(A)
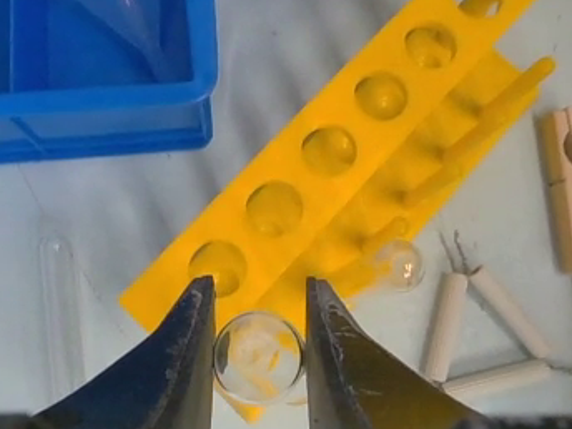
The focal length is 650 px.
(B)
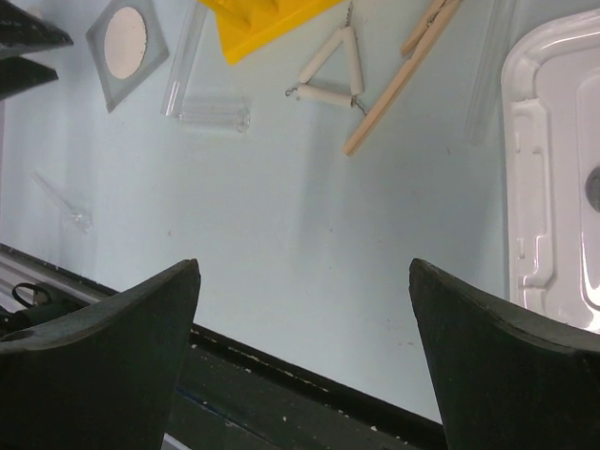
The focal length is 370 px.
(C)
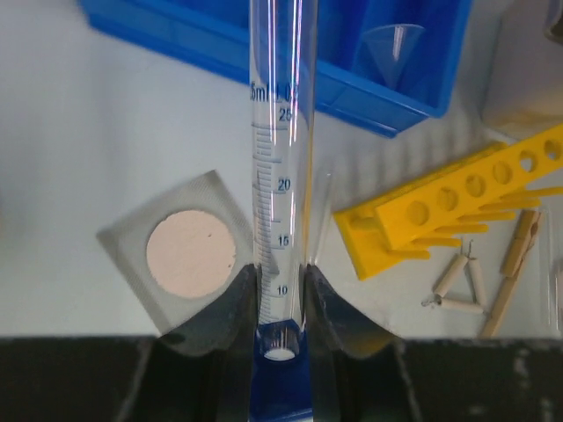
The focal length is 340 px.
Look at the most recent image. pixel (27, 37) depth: 0.316 m
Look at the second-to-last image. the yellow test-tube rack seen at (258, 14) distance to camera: 0.347 m
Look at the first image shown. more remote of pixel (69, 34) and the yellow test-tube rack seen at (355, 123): pixel (69, 34)
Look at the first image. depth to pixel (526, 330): 0.332 m
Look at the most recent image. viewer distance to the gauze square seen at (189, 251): 0.334 m
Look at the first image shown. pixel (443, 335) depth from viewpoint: 0.329 m
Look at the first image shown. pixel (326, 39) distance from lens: 0.362 m
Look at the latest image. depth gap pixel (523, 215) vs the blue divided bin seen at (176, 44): 0.106 m
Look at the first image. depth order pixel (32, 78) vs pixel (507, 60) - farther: pixel (507, 60)
